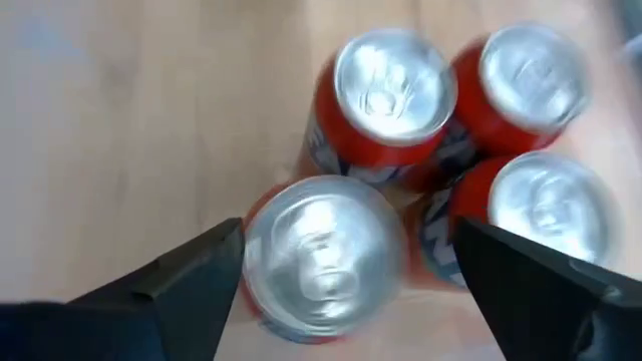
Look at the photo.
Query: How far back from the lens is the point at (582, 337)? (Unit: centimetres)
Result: 6.2 cm
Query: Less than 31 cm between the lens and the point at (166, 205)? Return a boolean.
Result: true
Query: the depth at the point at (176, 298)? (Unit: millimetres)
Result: 64 mm
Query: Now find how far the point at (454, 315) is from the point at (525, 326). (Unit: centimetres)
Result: 17.3 cm
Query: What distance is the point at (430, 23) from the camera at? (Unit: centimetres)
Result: 30.5 cm
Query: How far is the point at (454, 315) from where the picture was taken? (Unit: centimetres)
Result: 23.1 cm
